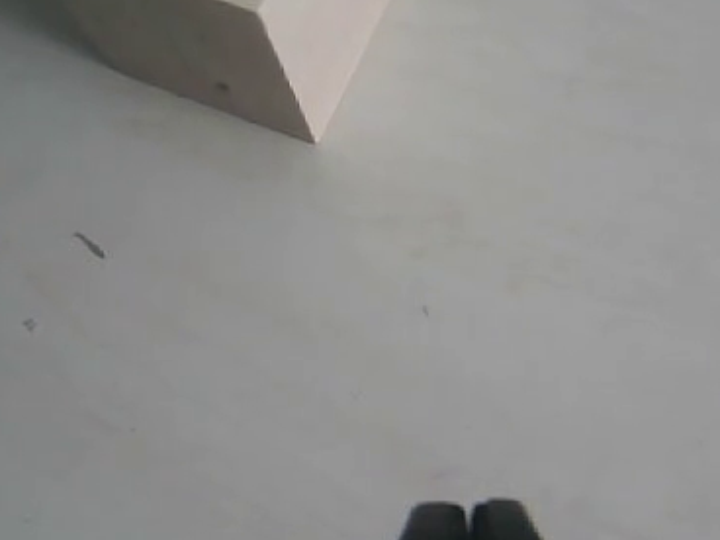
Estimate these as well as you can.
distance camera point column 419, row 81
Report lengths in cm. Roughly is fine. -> 34
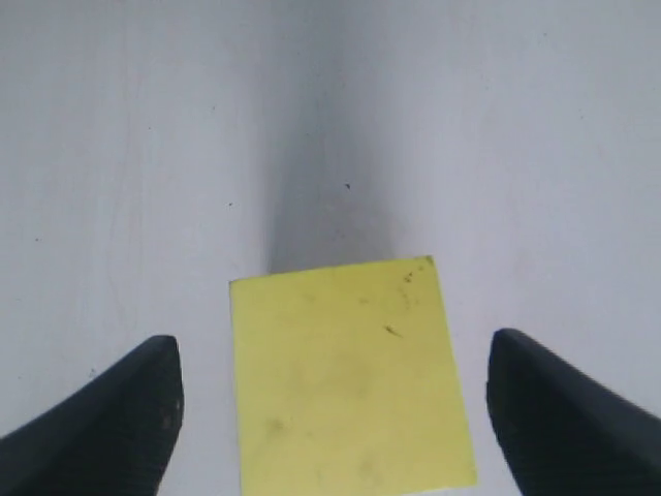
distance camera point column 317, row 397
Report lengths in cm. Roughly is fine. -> 15
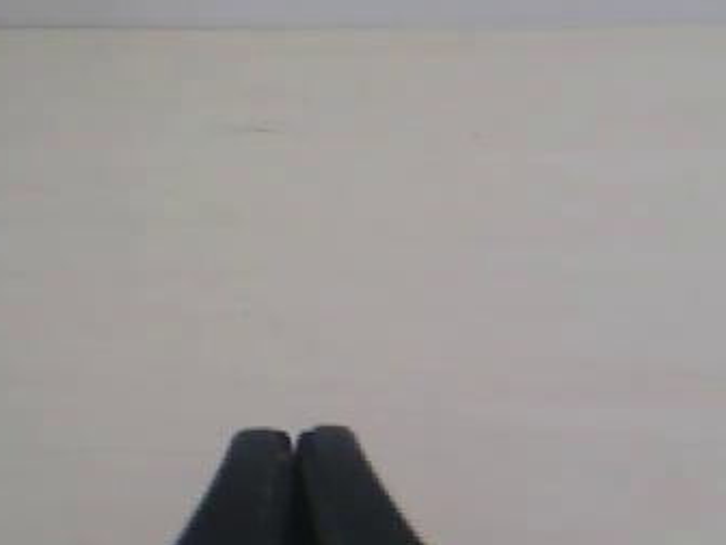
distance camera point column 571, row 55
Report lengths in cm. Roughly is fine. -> 65
